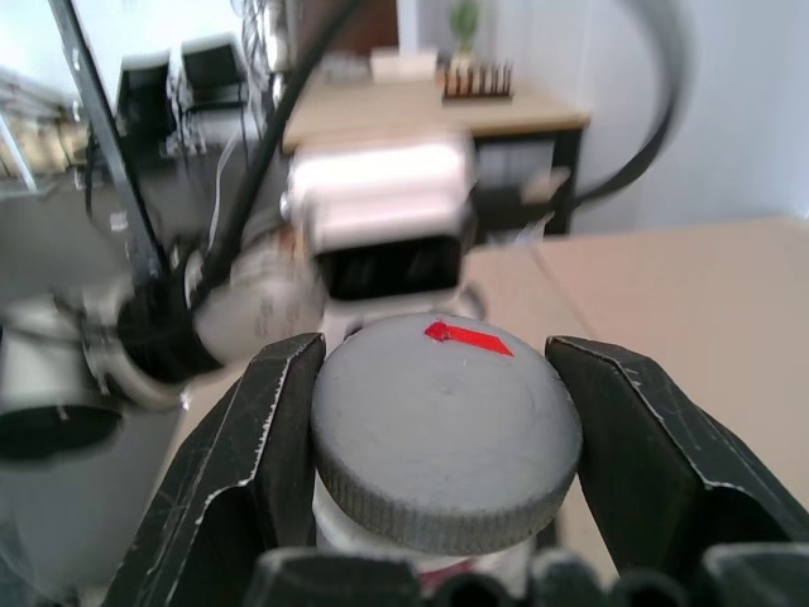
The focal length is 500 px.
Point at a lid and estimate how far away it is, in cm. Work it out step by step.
Location: (440, 425)
Opposite edges: (311, 411), (573, 477)
Size in pixels = sqrt((573 - 311)^2 + (477 - 411)^2) = 270 px
Actual size ≈ 4.4 cm
Depth = focal length * actual size / size in pixels = 500 * 4.4 / 270 = 8.1 cm
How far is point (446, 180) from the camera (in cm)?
13.1
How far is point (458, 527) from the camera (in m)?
0.073
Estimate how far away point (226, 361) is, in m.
0.259
